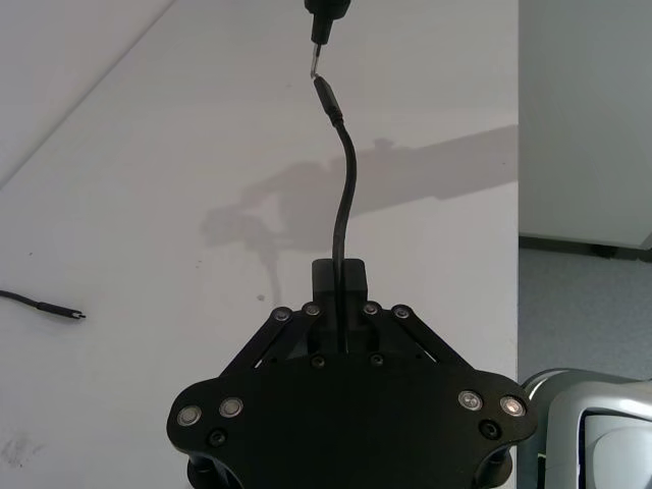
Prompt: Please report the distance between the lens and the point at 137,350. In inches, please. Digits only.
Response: 10.5

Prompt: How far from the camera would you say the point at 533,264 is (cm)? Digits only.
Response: 103.3

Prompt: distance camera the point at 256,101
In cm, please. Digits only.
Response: 41.8

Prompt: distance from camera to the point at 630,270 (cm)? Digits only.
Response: 100.0

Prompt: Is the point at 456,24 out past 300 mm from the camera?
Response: yes

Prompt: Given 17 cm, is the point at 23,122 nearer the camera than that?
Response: no

